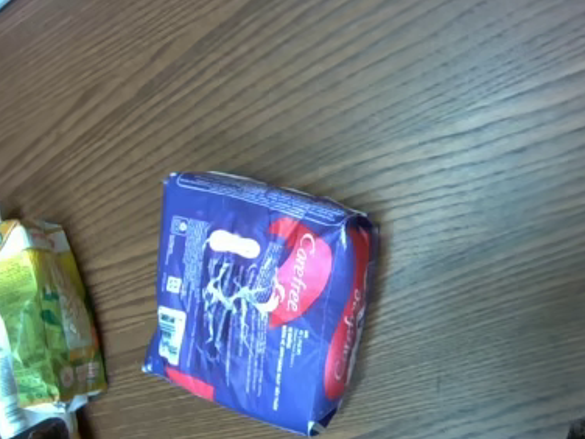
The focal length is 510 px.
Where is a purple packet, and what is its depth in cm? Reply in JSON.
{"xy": [265, 265], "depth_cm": 26.6}
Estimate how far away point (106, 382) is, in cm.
39.2
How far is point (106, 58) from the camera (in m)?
0.362
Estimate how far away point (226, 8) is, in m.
0.325
